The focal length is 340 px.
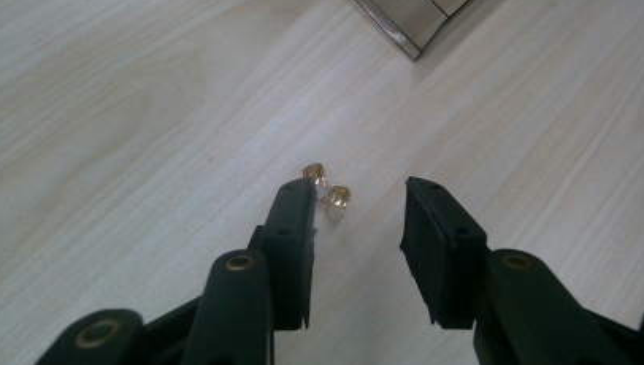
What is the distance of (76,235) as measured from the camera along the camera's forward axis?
13.7 centimetres

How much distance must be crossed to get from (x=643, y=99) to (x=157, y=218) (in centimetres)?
25.6

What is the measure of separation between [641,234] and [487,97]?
0.10m

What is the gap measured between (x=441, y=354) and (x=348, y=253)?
58 mm

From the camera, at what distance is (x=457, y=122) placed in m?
0.17

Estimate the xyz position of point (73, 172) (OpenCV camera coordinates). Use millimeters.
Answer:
(-103, -4, 142)

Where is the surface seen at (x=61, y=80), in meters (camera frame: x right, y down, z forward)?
(-0.114, -0.045, 0.150)

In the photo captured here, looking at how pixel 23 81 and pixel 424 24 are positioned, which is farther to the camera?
pixel 424 24

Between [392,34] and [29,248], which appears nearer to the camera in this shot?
[29,248]

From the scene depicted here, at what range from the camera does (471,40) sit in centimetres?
18.1

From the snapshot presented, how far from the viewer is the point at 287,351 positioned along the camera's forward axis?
0.14m

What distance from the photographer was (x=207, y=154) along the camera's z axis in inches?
5.93

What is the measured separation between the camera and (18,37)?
0.498 ft

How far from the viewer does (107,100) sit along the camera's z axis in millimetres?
150

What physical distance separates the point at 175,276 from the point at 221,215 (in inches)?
1.19

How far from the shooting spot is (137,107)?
0.15m

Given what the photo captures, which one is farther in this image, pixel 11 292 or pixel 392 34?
pixel 392 34

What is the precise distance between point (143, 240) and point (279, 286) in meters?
0.09

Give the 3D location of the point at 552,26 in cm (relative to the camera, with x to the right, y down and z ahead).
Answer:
(13.0, -8.8, 19.1)

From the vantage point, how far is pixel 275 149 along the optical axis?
0.507 ft

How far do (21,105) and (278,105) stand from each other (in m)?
0.11
